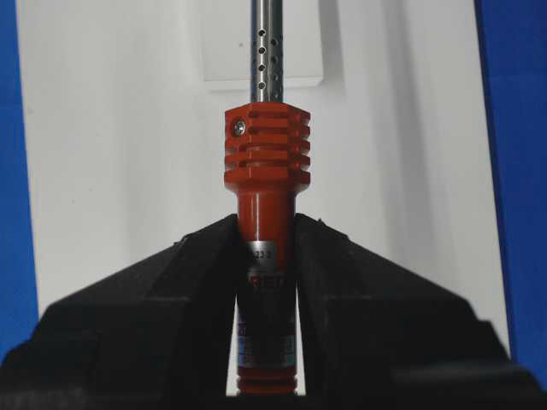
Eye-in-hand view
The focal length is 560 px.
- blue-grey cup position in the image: not in this picture
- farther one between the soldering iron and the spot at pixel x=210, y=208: spot at pixel x=210, y=208
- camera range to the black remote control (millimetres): not visible
